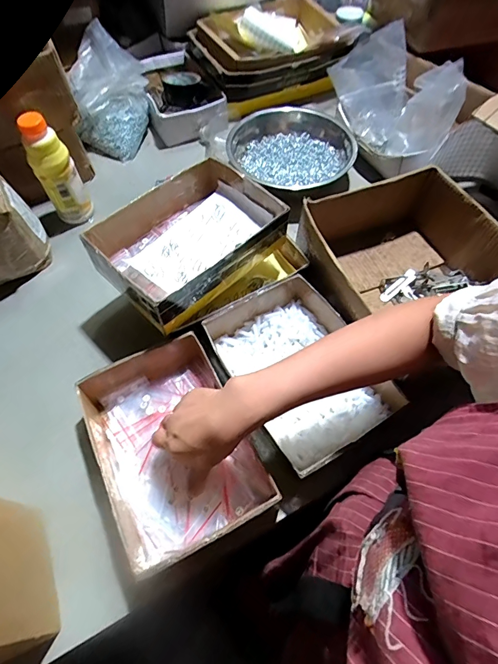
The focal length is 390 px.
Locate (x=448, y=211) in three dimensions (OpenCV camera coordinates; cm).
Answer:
(33.0, -19.9, 65.0)

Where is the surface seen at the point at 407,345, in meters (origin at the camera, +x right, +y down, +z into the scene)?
(0.153, 0.013, 0.378)

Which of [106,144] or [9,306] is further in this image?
[106,144]

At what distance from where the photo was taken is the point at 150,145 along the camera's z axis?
870mm

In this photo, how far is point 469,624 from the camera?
193mm

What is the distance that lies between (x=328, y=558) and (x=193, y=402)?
206mm

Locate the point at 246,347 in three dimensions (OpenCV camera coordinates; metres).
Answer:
(-0.004, 0.024, 0.596)

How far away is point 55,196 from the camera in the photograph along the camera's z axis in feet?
2.269

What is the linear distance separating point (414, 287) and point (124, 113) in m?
0.675

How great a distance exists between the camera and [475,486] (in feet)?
0.756

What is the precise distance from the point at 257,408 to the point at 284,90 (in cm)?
78.3

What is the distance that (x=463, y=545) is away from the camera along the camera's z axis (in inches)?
8.37

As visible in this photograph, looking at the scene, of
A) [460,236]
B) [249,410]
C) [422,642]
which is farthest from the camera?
[460,236]

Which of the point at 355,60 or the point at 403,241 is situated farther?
the point at 355,60

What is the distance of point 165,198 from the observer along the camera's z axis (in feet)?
2.019

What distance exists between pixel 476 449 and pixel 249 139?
729 mm

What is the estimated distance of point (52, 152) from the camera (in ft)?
2.086

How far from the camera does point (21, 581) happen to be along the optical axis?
39.9 cm

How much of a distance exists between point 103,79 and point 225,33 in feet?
0.933

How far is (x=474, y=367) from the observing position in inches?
12.45

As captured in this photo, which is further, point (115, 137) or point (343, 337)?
point (115, 137)

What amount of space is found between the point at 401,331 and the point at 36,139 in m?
0.614

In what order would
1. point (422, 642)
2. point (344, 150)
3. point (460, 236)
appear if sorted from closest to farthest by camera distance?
point (422, 642) < point (460, 236) < point (344, 150)
